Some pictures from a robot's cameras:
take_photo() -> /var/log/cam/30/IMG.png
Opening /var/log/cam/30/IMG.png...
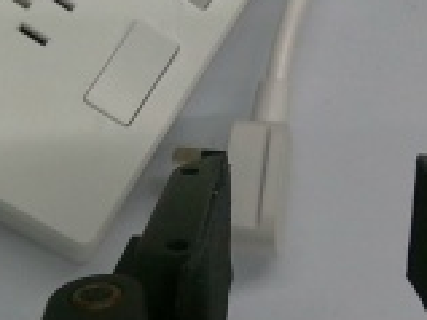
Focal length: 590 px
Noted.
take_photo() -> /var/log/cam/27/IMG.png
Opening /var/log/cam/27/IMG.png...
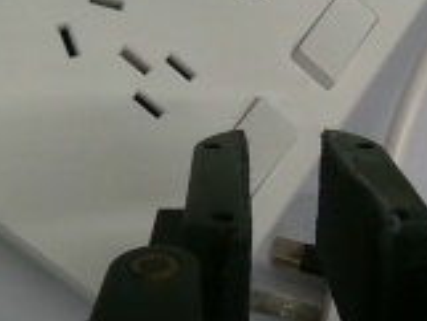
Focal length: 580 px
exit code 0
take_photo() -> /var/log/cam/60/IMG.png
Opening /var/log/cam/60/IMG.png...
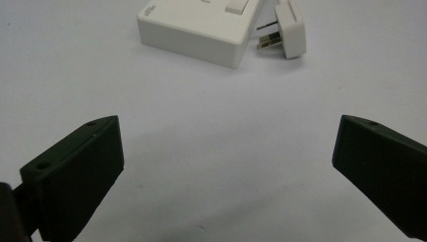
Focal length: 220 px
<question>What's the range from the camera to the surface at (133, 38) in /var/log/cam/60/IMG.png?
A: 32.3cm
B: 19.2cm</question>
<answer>B: 19.2cm</answer>
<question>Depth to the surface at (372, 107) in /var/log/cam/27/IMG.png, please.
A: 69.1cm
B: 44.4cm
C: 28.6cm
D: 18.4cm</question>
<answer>D: 18.4cm</answer>
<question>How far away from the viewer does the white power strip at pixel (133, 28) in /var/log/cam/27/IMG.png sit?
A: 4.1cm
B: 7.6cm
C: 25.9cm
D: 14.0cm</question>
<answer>D: 14.0cm</answer>
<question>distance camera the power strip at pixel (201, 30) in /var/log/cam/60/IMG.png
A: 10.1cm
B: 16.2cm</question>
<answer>B: 16.2cm</answer>
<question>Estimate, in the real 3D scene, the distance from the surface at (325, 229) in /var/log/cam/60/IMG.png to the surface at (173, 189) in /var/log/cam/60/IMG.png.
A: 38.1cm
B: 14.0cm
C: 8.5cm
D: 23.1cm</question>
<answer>C: 8.5cm</answer>
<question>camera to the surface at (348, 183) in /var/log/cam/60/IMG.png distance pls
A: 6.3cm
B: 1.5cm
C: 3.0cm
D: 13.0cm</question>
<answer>D: 13.0cm</answer>
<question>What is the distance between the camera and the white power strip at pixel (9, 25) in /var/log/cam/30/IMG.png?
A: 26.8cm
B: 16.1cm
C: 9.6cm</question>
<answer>B: 16.1cm</answer>
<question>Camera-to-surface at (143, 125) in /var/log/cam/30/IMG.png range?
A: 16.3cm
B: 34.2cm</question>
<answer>A: 16.3cm</answer>
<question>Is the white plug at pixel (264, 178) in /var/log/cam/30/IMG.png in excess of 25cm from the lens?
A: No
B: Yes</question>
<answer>A: No</answer>
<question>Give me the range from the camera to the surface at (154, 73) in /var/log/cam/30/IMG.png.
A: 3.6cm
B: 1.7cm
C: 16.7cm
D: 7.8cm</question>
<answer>C: 16.7cm</answer>
